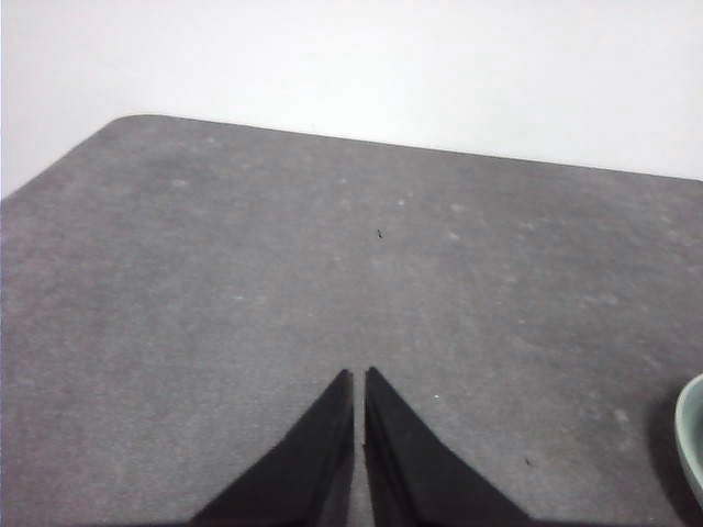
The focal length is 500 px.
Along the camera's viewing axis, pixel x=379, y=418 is 9.5 cm out.
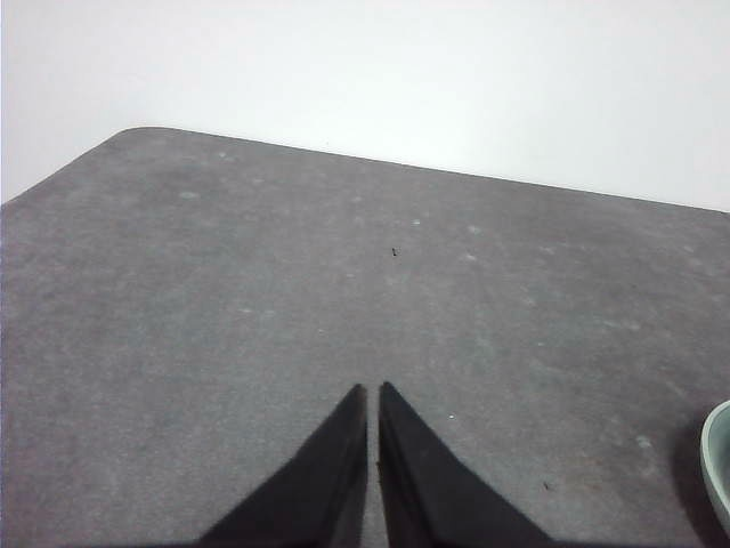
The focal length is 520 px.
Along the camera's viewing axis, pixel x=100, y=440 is 26.0 cm out.
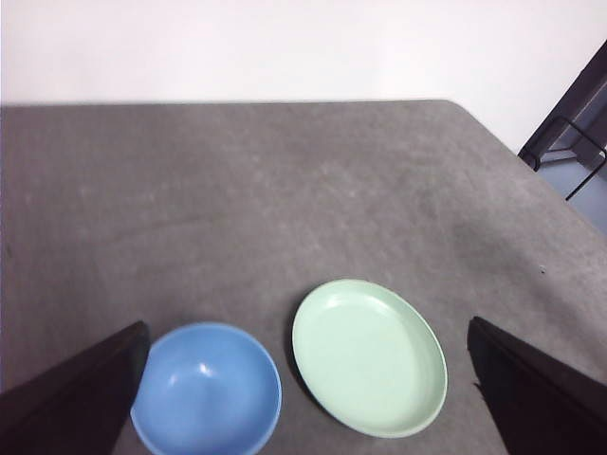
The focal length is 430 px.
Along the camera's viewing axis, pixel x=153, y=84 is 72.3 cm out.
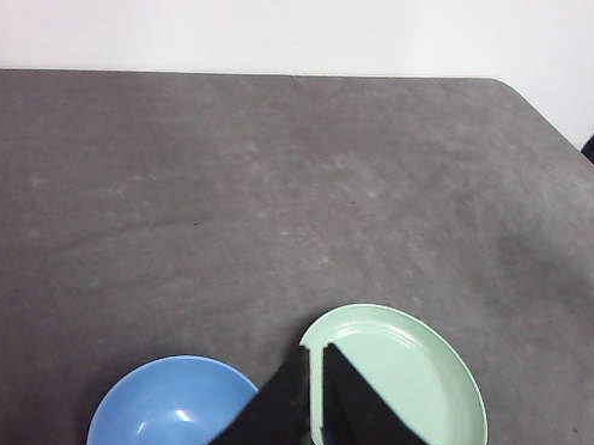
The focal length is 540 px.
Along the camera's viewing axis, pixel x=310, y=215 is 69.3 cm out.
